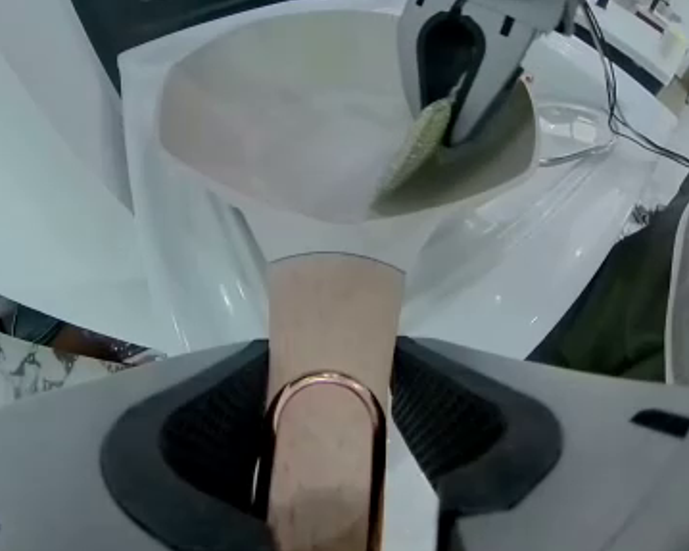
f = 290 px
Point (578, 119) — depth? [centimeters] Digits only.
30.1
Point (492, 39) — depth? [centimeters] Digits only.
12.8
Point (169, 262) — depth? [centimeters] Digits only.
17.1
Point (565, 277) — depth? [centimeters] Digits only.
20.3
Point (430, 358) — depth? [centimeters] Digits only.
10.3
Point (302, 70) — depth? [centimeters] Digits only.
27.8
